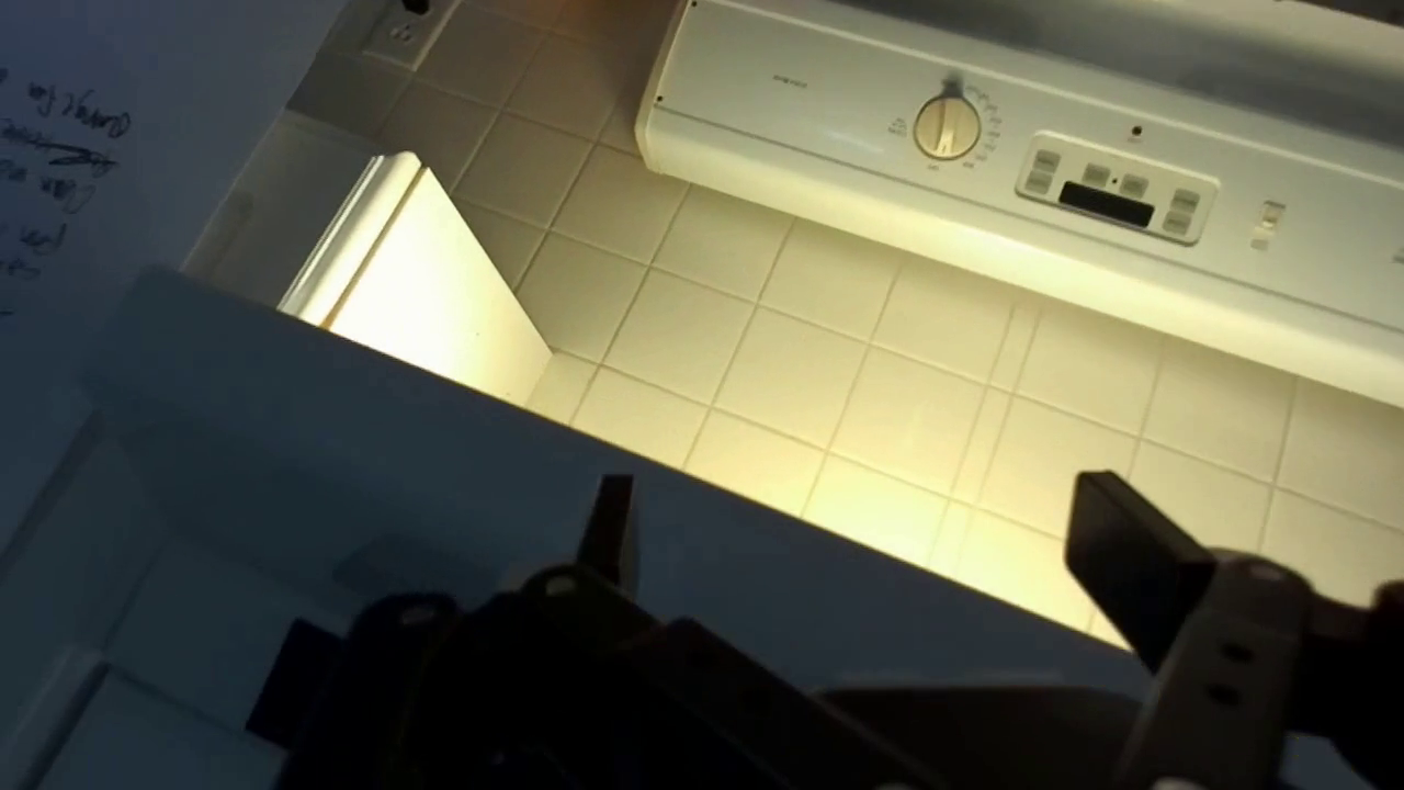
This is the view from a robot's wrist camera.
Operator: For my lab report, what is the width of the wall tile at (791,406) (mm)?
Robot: approximately 116 millimetres
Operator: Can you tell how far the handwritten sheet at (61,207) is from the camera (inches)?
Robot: approximately 17.3 inches
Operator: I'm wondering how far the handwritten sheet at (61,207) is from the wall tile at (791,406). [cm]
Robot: approximately 55.8 centimetres
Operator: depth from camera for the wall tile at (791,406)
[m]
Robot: approximately 0.775 metres
